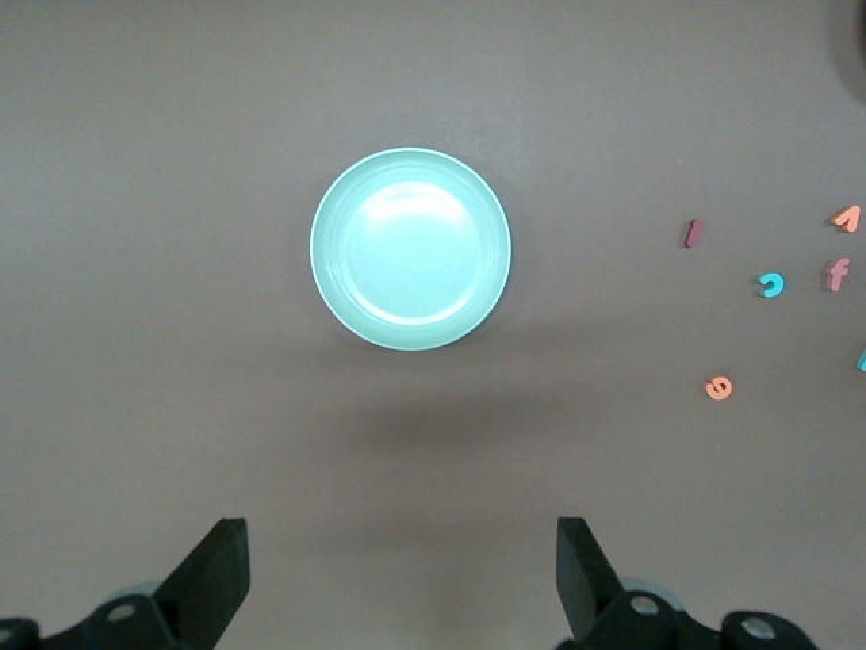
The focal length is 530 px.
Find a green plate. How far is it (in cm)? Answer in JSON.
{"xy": [410, 240], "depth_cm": 53.1}
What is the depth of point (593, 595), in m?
0.115
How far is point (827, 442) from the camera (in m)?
0.568
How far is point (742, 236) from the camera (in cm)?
53.0
